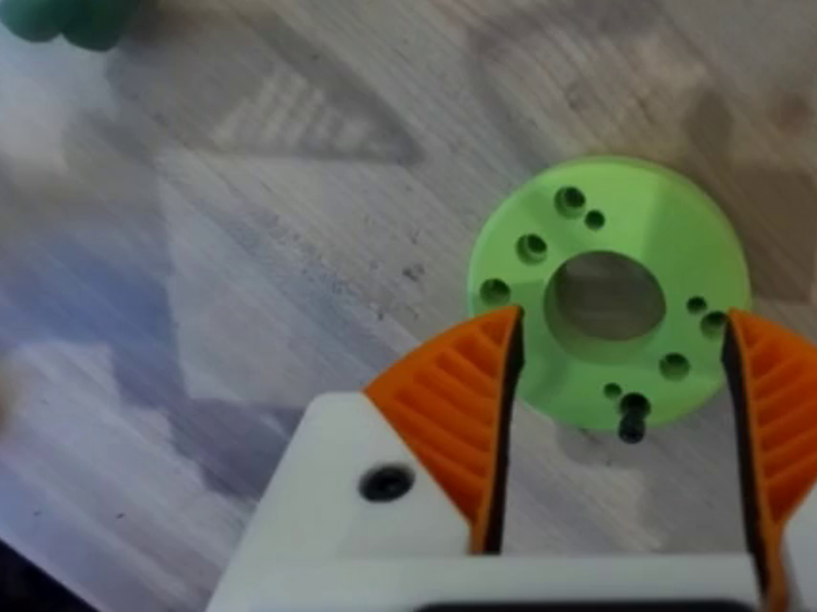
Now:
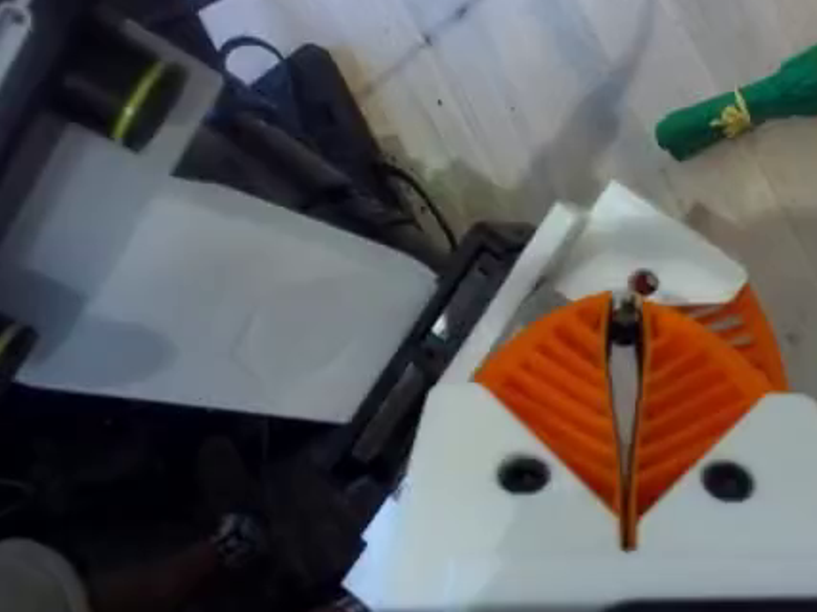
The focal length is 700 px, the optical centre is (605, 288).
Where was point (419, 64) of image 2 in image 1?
out of view
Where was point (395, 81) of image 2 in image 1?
out of view
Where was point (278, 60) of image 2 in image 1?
out of view
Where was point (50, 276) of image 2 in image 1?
out of view
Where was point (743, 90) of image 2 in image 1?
out of view
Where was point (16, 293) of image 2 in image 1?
out of view
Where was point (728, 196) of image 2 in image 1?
[210, 84]
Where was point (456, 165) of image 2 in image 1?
out of view
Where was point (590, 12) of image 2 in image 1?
out of view
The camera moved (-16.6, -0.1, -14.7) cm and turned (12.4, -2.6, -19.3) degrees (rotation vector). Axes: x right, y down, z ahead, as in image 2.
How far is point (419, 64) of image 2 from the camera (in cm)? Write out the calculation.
Same point in image 1: out of view, so can't triangulate
Depth by eye: about 42.7 cm
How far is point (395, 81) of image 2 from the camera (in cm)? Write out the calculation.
Same point in image 1: out of view, so can't triangulate
Depth by eye: about 43.2 cm
